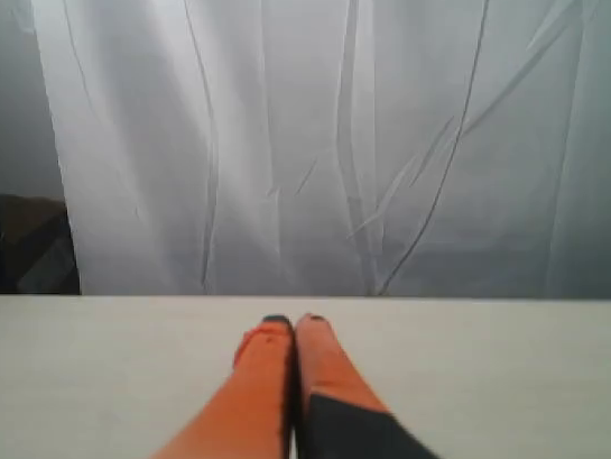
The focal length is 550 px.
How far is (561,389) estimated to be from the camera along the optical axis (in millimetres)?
587

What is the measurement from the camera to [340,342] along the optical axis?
0.654 m

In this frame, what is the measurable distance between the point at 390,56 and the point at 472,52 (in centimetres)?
10.8

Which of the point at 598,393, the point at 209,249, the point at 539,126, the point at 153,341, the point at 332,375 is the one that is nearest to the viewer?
the point at 332,375

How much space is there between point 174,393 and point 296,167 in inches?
14.81

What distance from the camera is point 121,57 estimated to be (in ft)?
2.400

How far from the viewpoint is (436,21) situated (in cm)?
72.1

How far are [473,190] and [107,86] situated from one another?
0.544 meters

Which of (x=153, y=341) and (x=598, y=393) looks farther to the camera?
(x=153, y=341)

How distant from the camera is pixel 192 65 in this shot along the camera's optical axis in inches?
29.17

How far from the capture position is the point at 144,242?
2.749ft

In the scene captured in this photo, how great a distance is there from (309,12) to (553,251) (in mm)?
511

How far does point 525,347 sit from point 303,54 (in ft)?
1.509

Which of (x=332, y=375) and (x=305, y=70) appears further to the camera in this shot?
(x=305, y=70)

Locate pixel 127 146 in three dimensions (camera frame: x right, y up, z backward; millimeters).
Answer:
(-255, 119, -781)

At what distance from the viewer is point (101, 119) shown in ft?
2.506

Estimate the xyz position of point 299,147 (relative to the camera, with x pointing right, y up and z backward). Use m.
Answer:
(-0.008, 0.120, -0.801)

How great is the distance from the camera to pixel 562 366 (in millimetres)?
623

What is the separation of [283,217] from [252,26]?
0.282 metres

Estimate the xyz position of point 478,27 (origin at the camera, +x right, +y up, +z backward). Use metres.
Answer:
(0.225, 0.264, -0.723)

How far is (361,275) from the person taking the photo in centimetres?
89.0

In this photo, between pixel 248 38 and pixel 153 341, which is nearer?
pixel 153 341

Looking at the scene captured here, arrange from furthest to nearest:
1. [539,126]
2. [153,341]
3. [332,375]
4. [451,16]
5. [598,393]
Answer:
[539,126], [451,16], [153,341], [598,393], [332,375]
